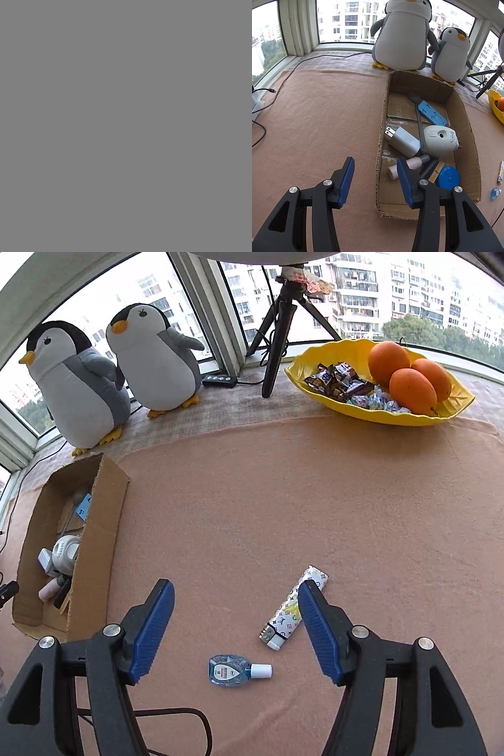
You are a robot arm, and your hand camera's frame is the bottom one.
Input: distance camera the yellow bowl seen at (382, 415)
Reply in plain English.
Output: I'd estimate 23.0 cm.
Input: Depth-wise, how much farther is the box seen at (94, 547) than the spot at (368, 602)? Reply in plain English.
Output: Around 4.6 cm, I think.
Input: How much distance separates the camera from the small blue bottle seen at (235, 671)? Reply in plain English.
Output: It's roughly 16.7 cm from the lens.
